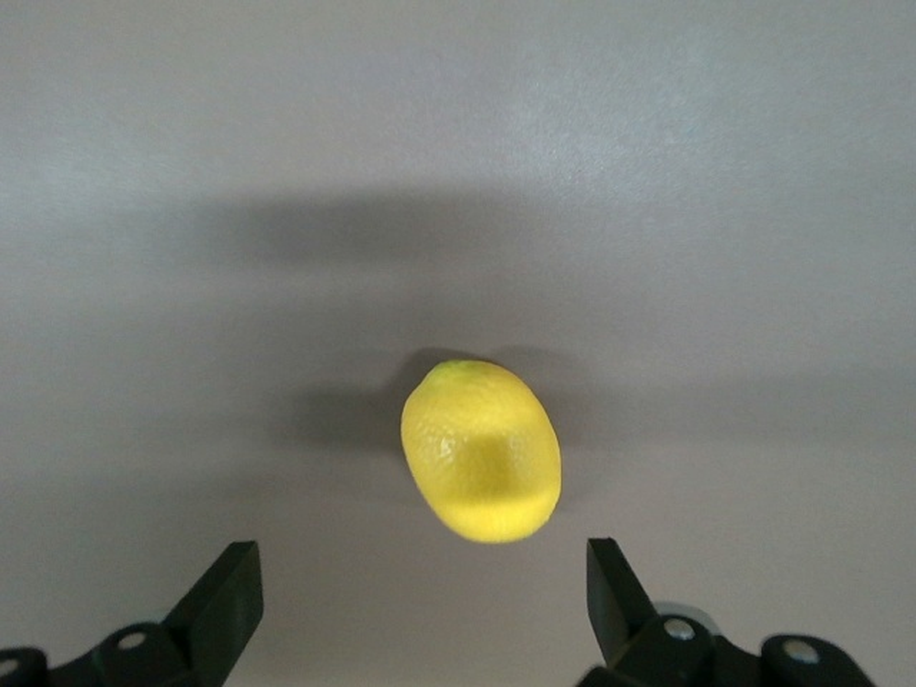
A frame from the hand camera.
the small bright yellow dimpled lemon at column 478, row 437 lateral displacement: Right: 0.018 meters
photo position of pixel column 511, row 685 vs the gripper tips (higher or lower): Lower
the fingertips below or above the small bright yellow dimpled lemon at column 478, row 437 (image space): Below
